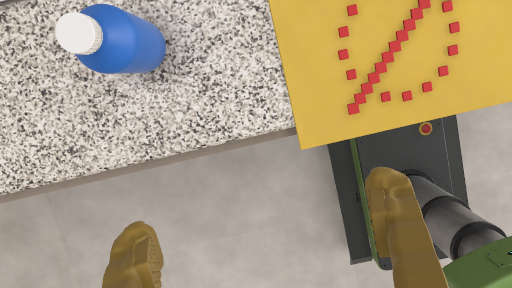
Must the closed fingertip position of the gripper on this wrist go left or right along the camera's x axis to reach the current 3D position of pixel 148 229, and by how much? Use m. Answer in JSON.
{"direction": "left", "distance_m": 0.051}

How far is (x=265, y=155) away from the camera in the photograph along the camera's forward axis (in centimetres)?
157.1

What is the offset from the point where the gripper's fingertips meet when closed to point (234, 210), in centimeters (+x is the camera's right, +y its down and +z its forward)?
(-9.9, 26.2, 145.1)

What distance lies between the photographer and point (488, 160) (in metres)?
1.575

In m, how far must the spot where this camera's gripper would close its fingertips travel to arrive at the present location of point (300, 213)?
1.492

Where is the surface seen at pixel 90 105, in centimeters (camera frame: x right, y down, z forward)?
(-27.8, -6.5, 61.0)

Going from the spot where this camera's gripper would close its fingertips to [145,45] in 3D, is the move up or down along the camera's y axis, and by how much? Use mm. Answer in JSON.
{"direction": "up", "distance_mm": 165}

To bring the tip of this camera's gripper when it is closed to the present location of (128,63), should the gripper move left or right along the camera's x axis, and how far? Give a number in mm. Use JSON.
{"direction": "left", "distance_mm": 161}

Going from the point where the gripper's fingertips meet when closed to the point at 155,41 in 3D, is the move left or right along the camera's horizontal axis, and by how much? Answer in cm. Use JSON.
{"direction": "left", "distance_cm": 14.8}

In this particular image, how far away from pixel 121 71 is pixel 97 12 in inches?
2.95

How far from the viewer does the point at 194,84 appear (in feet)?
1.980

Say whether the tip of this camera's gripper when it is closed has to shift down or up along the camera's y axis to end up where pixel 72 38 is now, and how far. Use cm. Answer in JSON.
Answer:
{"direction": "up", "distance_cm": 14.4}

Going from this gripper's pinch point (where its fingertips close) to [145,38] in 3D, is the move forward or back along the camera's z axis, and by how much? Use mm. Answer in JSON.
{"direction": "forward", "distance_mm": 309}

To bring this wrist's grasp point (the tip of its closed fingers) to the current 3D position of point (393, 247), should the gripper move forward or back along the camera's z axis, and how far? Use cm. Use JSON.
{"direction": "back", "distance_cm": 6.2}

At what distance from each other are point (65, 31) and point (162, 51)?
0.201 meters

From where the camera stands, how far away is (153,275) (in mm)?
135

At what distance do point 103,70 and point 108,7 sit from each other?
74 mm

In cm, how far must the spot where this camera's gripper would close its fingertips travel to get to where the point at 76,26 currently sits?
31.9

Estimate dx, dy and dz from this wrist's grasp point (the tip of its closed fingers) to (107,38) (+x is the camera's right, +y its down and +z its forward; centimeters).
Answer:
(-17.1, -15.5, 24.3)

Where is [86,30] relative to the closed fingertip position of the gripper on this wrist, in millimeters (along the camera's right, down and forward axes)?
(-178, -152, 206)
